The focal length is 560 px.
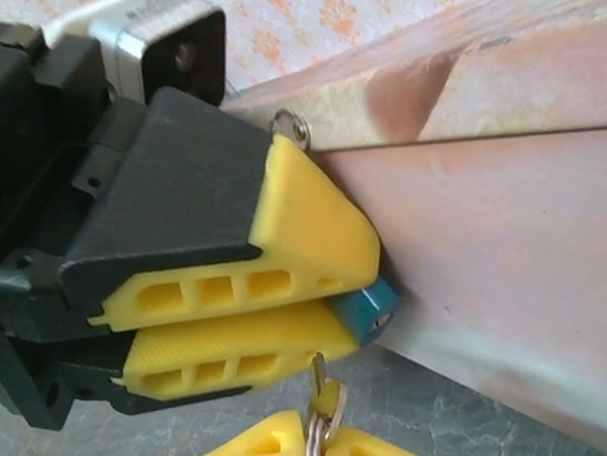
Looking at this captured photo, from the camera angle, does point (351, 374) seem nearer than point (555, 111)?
No

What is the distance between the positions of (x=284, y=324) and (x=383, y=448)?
6.9 centimetres

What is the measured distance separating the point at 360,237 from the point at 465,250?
28 millimetres

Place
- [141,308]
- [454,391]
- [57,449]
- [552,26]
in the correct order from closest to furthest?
[552,26] < [141,308] < [454,391] < [57,449]

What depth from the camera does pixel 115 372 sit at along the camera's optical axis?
13.5 centimetres

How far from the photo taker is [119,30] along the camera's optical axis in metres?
0.166

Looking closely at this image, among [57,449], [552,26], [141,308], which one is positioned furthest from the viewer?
[57,449]

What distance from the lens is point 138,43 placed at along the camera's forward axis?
165mm

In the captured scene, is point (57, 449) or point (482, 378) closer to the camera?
point (482, 378)

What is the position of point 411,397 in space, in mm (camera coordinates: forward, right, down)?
(237, 47, 73)

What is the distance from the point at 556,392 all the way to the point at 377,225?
5.7 cm

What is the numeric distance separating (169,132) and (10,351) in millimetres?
60

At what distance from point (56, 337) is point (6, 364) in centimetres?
1.9

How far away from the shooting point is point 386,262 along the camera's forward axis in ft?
0.489

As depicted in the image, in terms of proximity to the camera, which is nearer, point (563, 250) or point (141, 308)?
point (563, 250)

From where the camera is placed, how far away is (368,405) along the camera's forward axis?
249mm

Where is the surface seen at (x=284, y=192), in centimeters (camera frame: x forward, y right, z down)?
(12.3, -0.4, -0.8)

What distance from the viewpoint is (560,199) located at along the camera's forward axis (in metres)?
0.090

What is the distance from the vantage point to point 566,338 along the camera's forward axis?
10.6 centimetres

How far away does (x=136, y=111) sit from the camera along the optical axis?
0.467 ft

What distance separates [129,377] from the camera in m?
0.137

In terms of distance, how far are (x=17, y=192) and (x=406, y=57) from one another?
0.086 meters

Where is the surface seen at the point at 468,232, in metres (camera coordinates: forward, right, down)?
(0.114, 0.034, 0.001)
